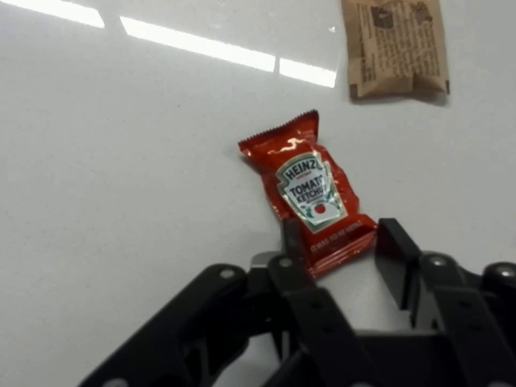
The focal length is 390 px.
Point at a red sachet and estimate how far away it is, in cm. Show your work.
Position in the image: (310, 192)
Edges: (277, 127), (346, 261)
Size in the image = √((346 − 277)² + (261 − 127)²) = 151 px
Physical size ≈ 6.7 cm
Depth = focal length × physical size / size in the image = 390 × 6.7 / 151 = 17.3 cm
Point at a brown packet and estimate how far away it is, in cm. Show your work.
Position in the image: (393, 27)
Edges: (347, 49), (445, 44)
Size in the image = √((445 − 347)² + (49 − 44)²) = 98 px
Physical size ≈ 4.7 cm
Depth = focal length × physical size / size in the image = 390 × 4.7 / 98 = 18.7 cm
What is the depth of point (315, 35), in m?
0.199
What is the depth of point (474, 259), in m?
0.172
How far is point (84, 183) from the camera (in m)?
0.182
